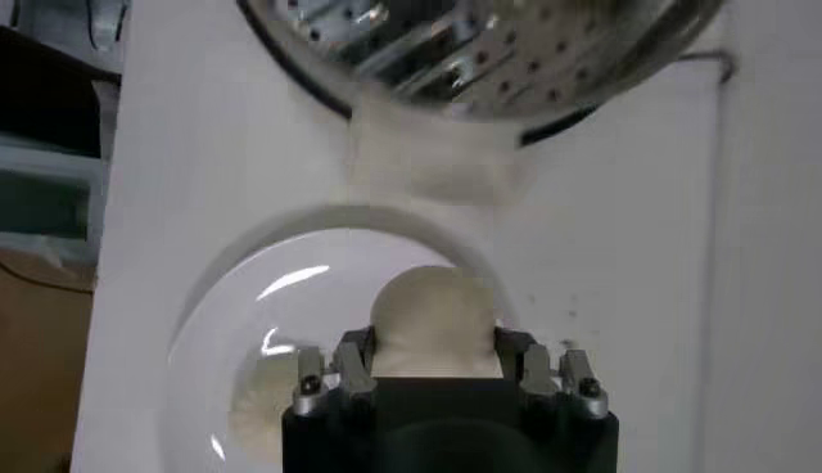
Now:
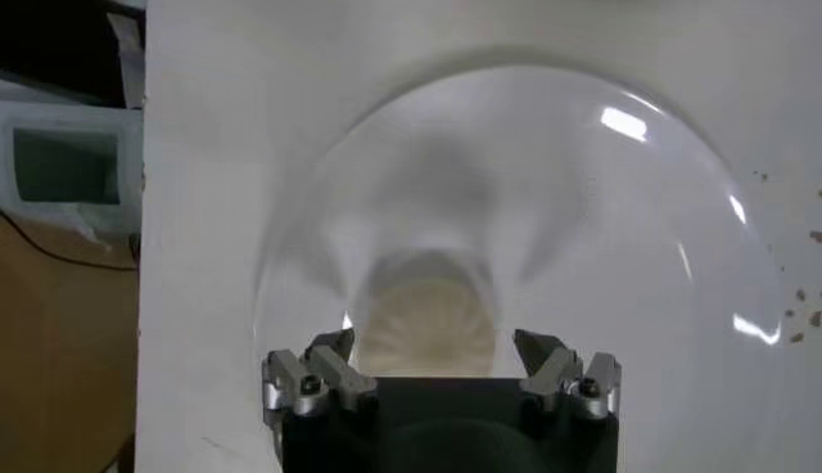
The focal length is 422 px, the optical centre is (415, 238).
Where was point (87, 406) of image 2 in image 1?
[37, 415]
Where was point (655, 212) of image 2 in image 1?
hidden
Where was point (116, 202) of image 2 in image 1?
[84, 236]
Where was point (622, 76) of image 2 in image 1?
[430, 225]
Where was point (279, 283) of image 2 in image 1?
[185, 353]
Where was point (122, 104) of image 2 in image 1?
[97, 155]
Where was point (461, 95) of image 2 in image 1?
[311, 241]
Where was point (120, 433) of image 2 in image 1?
[65, 442]
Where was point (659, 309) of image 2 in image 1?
hidden
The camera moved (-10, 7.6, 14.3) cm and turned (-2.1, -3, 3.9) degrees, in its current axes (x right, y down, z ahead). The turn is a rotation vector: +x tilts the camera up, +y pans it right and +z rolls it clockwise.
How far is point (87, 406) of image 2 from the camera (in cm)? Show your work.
Same point in image 1: (37, 415)
Lens distortion: small
Corrected for the turn = (37, 415) rotated by (2.1, 3, -3.9) degrees = (92, 413)
Shift in y = 413 − 406 = 7 px, too small to triangulate
Depth ≈ 93.6 cm
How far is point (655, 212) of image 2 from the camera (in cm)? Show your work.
Same point in image 1: hidden, so can't triangulate
Depth ≈ 26.9 cm
